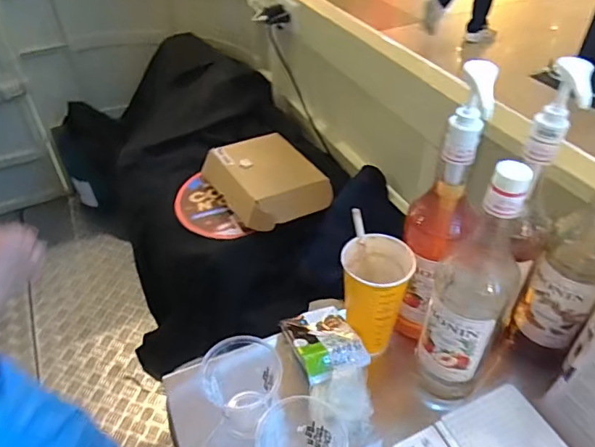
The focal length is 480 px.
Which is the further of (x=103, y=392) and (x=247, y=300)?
(x=103, y=392)

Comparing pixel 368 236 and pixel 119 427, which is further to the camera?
pixel 119 427

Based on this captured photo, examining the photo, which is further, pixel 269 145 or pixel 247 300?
pixel 269 145

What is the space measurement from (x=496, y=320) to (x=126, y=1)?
172.7cm

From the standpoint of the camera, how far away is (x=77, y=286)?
1797mm

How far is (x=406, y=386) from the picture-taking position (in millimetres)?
721

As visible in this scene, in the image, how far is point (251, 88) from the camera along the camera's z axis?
5.023 feet

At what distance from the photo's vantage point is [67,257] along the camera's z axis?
1.91m

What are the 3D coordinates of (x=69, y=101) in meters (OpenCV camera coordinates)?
(-0.912, -0.489, 1.919)

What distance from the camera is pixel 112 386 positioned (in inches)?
60.12

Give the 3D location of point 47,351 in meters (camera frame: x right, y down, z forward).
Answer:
(-0.838, 0.429, 1.602)

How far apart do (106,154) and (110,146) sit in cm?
3.8

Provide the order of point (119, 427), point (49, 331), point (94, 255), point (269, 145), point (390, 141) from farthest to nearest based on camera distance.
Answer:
point (94, 255) → point (49, 331) → point (119, 427) → point (269, 145) → point (390, 141)

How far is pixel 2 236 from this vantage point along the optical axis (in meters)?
0.57

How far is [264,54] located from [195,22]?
0.42 metres

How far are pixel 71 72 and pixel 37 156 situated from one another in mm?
361

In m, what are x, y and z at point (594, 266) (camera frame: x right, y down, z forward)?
(0.345, 0.050, 0.567)

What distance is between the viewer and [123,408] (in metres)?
1.48

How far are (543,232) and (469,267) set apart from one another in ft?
0.41

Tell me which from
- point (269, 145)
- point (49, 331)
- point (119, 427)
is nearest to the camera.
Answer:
point (269, 145)

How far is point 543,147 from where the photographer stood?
512 mm

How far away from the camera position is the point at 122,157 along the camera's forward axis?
1.35 metres

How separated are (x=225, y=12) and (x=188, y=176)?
80.2cm
